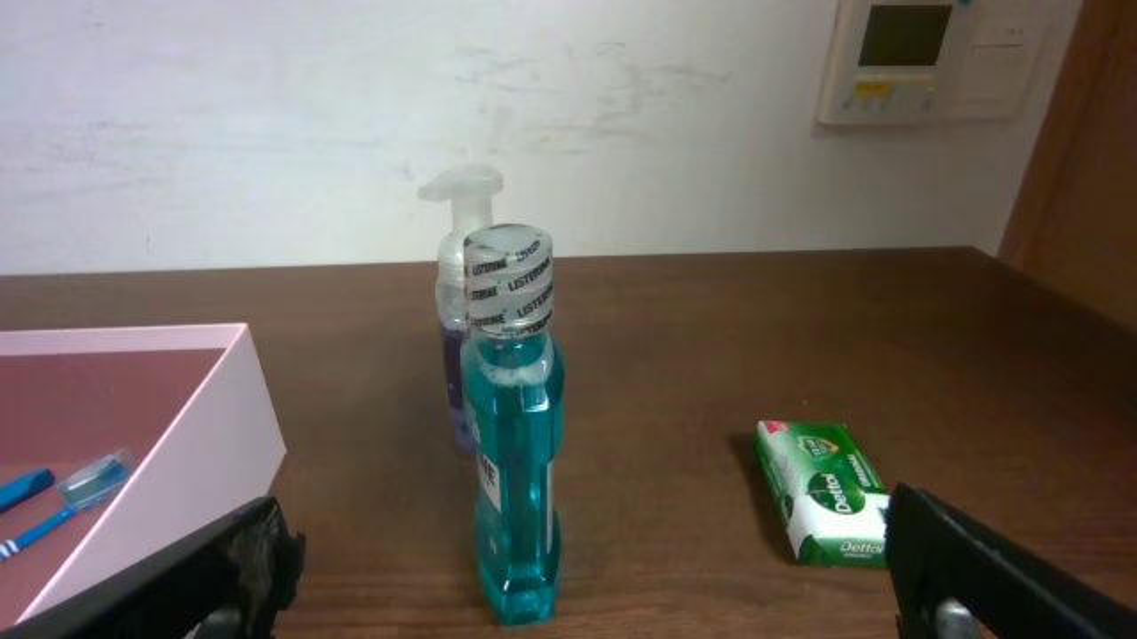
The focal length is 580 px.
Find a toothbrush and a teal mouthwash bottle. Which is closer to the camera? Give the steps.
Toothbrush: pixel (93, 487), depth ≈ 31.6 cm
Teal mouthwash bottle: pixel (510, 354), depth ≈ 20.4 cm
Comparison: 20.4 < 31.6
Closer to the camera: teal mouthwash bottle
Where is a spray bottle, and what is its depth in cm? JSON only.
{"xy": [468, 185], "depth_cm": 58.4}
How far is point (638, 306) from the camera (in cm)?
53.9
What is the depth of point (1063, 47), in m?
0.594
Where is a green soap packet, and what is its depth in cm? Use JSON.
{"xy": [830, 496], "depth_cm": 28.8}
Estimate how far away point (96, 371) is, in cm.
31.4
